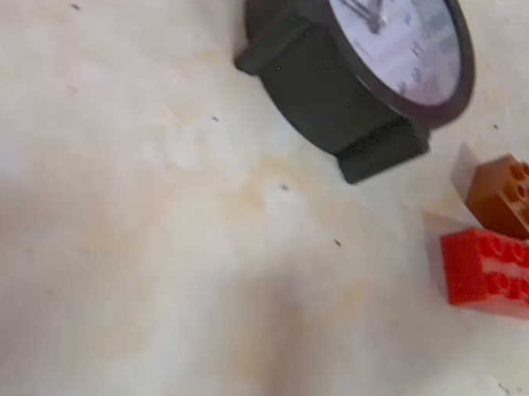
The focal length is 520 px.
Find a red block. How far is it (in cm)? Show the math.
Pixel: (500, 272)
Edges: (496, 313), (511, 238)
Size in pixels = √((511 - 496)² + (313 - 238)²) = 76 px
Physical size ≈ 3.3 cm
Distance from the camera = focal length · physical size / size in pixels = 520 · 3.3 / 76 = 22.6 cm
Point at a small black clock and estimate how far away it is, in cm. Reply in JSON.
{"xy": [397, 33], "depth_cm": 24.3}
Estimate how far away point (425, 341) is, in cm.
22.9
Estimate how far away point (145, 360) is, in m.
0.162
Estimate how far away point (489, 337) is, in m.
0.253
